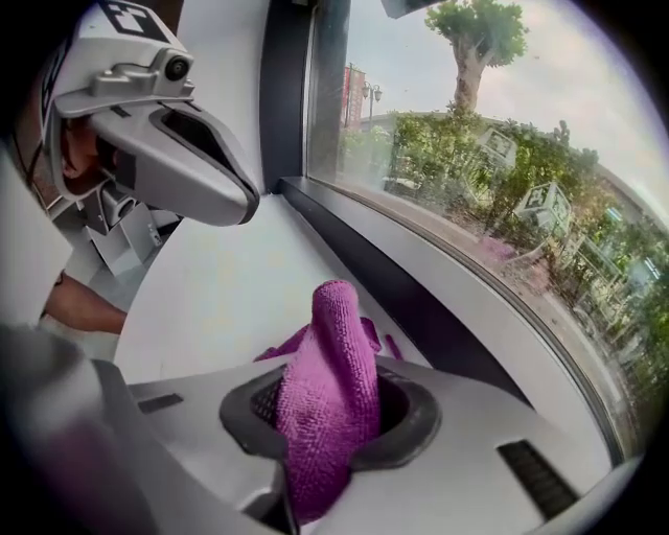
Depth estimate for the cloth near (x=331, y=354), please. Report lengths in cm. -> The cloth near (x=331, y=354) sits about 6.0 cm away.
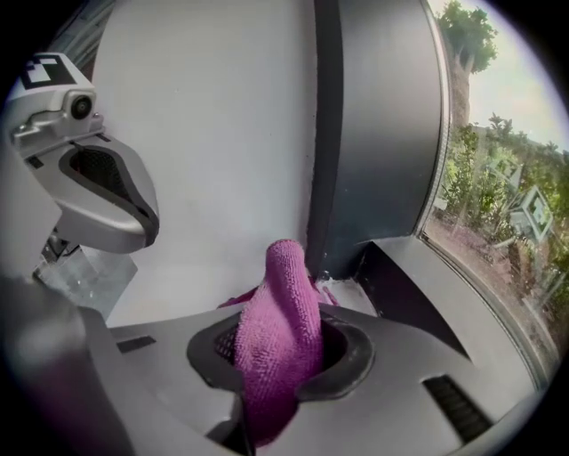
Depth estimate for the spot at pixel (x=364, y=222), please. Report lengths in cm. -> The spot at pixel (x=364, y=222) sits about 9.8 cm away.
